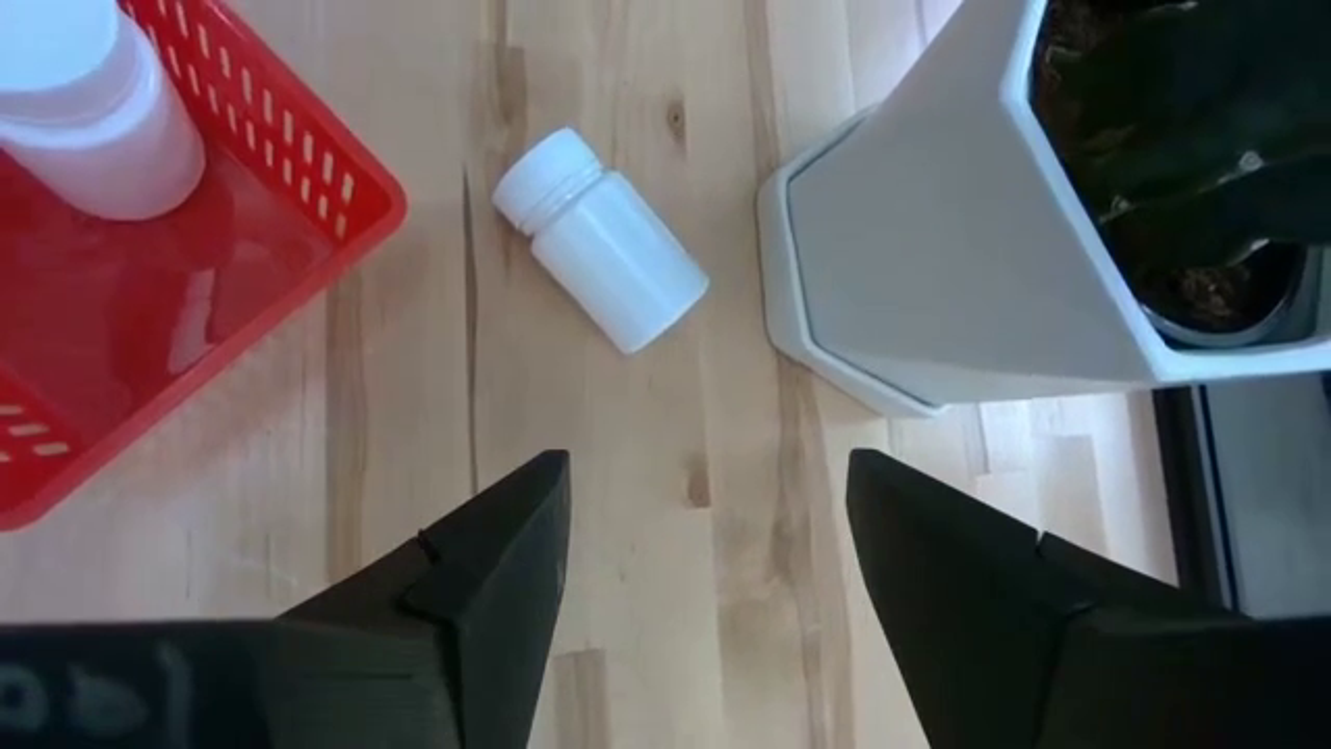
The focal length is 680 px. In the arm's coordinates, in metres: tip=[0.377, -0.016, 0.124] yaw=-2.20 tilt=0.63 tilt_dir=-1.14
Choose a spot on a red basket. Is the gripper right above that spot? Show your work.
Red basket: pixel (140, 302)
Spot straight below the gripper: (559, 490)
Gap right in the image ~ -0.126 m
Gap up in the image ~ 0.052 m
Image right, in the arm's axes = (cos(yaw), sin(yaw)) = (cos(-2.20), sin(-2.20)) = (-0.589, -0.808)
Image up, in the arm's axes = (-sin(yaw), cos(yaw)) = (0.808, -0.589)
Move = gap right * image right + gap up * image up = -0.126 * (-0.589, -0.808) + 0.052 * (0.808, -0.589) = (0.116, 0.071) m
New position = tip + move = (0.377, -0.016) + (0.116, 0.071) = (0.493, 0.055) m
Distance to move = sqrt(0.116**2 + 0.071**2) = 0.136 m
Lined up (within 0.02 m)? 0.136 >= 0.02, so no
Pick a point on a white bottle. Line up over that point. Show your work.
White bottle: pixel (98, 132)
Spot straight below the gripper: (559, 490)
Gap right in the image ~ -0.120 m
Gap up in the image ~ 0.078 m
Image right, in the arm's axes = (cos(yaw), sin(yaw)) = (cos(-2.20), sin(-2.20)) = (-0.589, -0.808)
Image up, in the arm's axes = (-sin(yaw), cos(yaw)) = (0.808, -0.589)
Move = gap right * image right + gap up * image up = -0.120 * (-0.589, -0.808) + 0.078 * (0.808, -0.589) = (0.134, 0.051) m
New position = tip + move = (0.377, -0.016) + (0.134, 0.051) = (0.511, 0.035) m
Distance to move = sqrt(0.134**2 + 0.051**2) = 0.143 m
Already lined up (within 0.02 m)? 0.143 >= 0.02, so no
